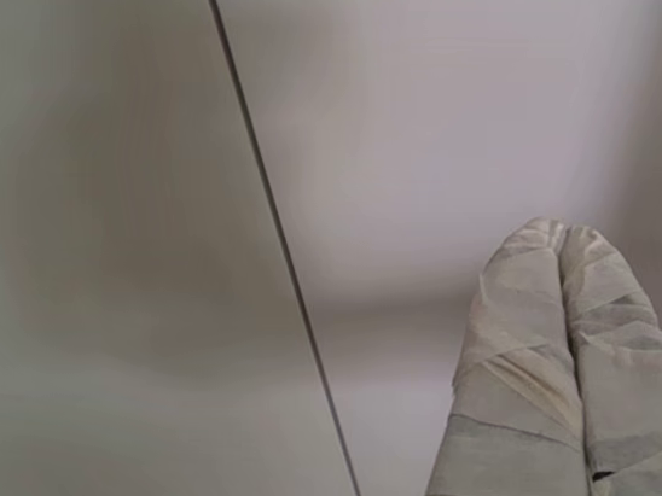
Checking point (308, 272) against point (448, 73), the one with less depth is point (448, 73).
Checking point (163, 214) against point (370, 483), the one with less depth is point (163, 214).
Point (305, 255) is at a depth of 617 millimetres.
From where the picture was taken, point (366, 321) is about 671 millimetres away.
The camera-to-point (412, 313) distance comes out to 664 millimetres.
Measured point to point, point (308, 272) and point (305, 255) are 18 millimetres apart.
